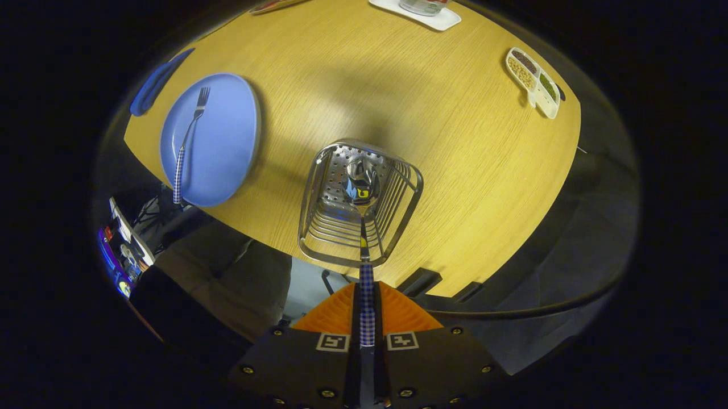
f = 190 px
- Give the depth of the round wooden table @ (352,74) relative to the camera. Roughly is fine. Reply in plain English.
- 156mm, roughly.
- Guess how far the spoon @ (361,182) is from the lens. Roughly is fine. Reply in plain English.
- Looks like 188mm.
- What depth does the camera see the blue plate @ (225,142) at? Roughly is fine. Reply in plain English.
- About 171mm from the camera.
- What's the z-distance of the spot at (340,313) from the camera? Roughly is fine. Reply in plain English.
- I'd estimate 92mm.
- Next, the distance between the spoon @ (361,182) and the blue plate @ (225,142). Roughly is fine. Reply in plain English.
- My estimate is 191mm.
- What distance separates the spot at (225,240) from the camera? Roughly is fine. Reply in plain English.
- It's about 390mm away.
